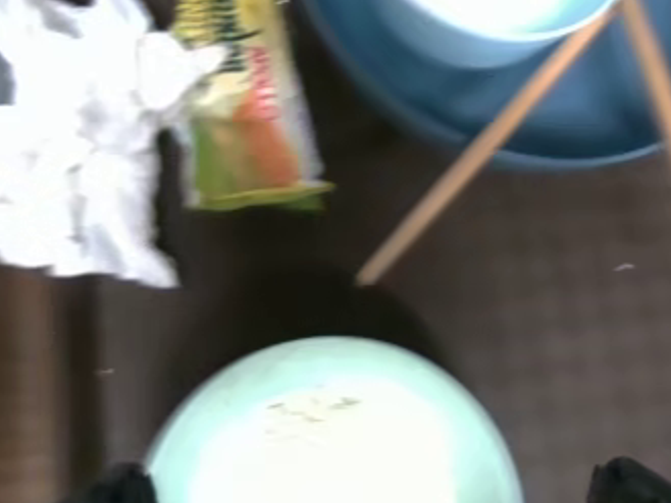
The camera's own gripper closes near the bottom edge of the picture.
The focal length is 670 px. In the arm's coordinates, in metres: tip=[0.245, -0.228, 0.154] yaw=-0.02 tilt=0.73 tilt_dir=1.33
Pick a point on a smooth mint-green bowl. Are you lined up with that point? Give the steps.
Smooth mint-green bowl: at (292, 375)
Spot straight below the gripper: (283, 455)
Error right in the picture ≈ 0.001 m
Error up in the picture ≈ 0.028 m
Picture right, in the arm's axes = (cos(yaw), sin(yaw)) = (cos(-0.02), sin(-0.02)) = (1.000, -0.020)
Picture up, in the arm's axes = (-sin(yaw), cos(yaw)) = (0.020, 1.000)
Move = error right × picture right + error up × picture up = 0.001 × (1.000, -0.020) + 0.028 × (0.020, 1.000) = (0.002, 0.028) m
Target = tip + move = (0.245, -0.228) + (0.002, 0.028) = (0.247, -0.200) m
Distance to move = √(0.002² + 0.028²) = 0.028 m
Lined up (within 0.02 m)? 0.028 ≥ 0.02, so no
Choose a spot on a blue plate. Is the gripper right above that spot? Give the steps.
Blue plate: at (588, 129)
Spot straight below the gripper: (283, 455)
Error right in the picture ≈ 0.125 m
Error up in the picture ≈ 0.138 m
Picture right, in the arm's axes = (cos(yaw), sin(yaw)) = (cos(-0.02), sin(-0.02)) = (1.000, -0.020)
Picture up, in the arm's axes = (-sin(yaw), cos(yaw)) = (0.020, 1.000)
Move = error right × picture right + error up × picture up = 0.125 × (1.000, -0.020) + 0.138 × (0.020, 1.000) = (0.128, 0.136) m
Target = tip + move = (0.245, -0.228) + (0.128, 0.136) = (0.373, -0.092) m
Distance to move = √(0.128² + 0.136²) = 0.187 m
Lined up (within 0.02 m)? 0.187 ≥ 0.02, so no
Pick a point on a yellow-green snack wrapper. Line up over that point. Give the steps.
Yellow-green snack wrapper: at (247, 131)
Spot straight below the gripper: (283, 455)
Error right in the picture ≈ -0.020 m
Error up in the picture ≈ 0.127 m
Picture right, in the arm's axes = (cos(yaw), sin(yaw)) = (cos(-0.02), sin(-0.02)) = (1.000, -0.020)
Picture up, in the arm's axes = (-sin(yaw), cos(yaw)) = (0.020, 1.000)
Move = error right × picture right + error up × picture up = -0.020 × (1.000, -0.020) + 0.127 × (0.020, 1.000) = (-0.017, 0.127) m
Target = tip + move = (0.245, -0.228) + (-0.017, 0.127) = (0.228, -0.101) m
Distance to move = √((-0.017)² + 0.127²) = 0.128 m
Lined up already (within 0.02 m)? 0.128 ≥ 0.02, so no
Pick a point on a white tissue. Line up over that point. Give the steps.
White tissue: at (58, 149)
Spot straight below the gripper: (283, 455)
Error right in the picture ≈ -0.085 m
Error up in the picture ≈ 0.104 m
Picture right, in the arm's axes = (cos(yaw), sin(yaw)) = (cos(-0.02), sin(-0.02)) = (1.000, -0.020)
Picture up, in the arm's axes = (-sin(yaw), cos(yaw)) = (0.020, 1.000)
Move = error right × picture right + error up × picture up = -0.085 × (1.000, -0.020) + 0.104 × (0.020, 1.000) = (-0.083, 0.106) m
Target = tip + move = (0.245, -0.228) + (-0.083, 0.106) = (0.162, -0.122) m
Distance to move = √((-0.083)² + 0.106²) = 0.135 m
Lined up already (within 0.02 m)? 0.135 ≥ 0.02, so no
